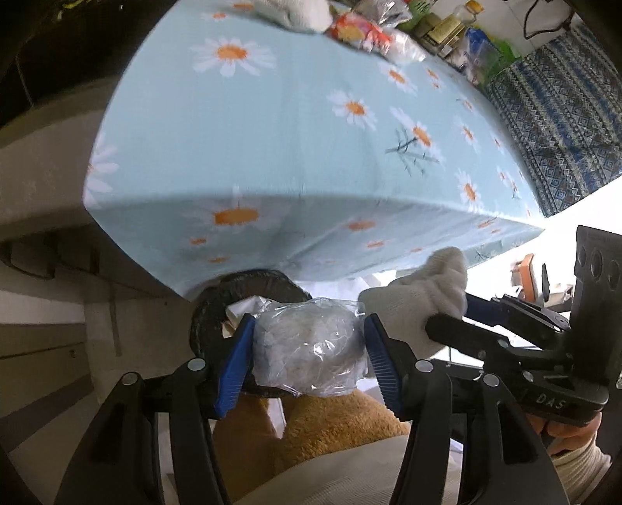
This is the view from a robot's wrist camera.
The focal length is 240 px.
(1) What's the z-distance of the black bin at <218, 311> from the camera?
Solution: 43.1 cm
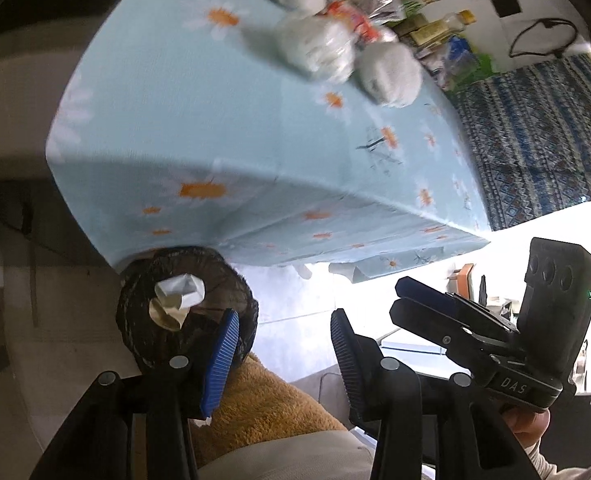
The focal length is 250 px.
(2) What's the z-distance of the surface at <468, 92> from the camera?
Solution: 61.0 cm
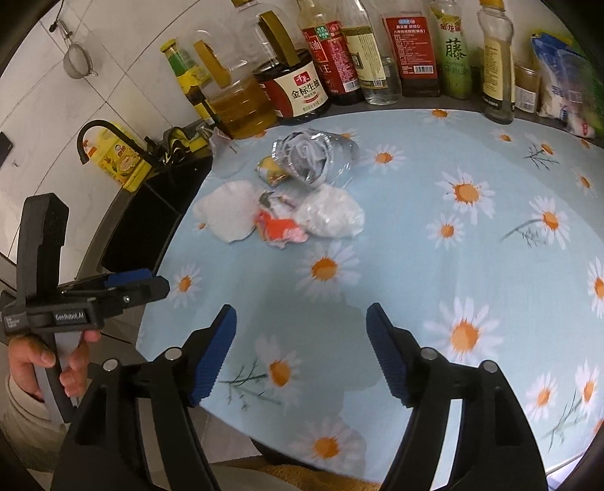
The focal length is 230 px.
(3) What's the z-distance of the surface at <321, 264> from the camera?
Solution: 20.8 cm
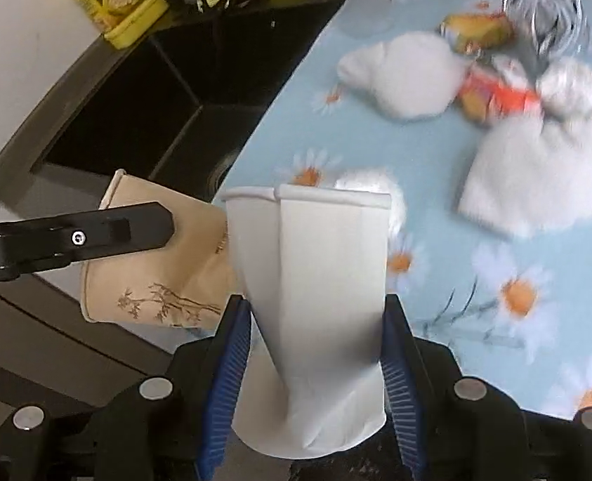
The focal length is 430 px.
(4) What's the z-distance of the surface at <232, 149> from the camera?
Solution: 69.9 cm
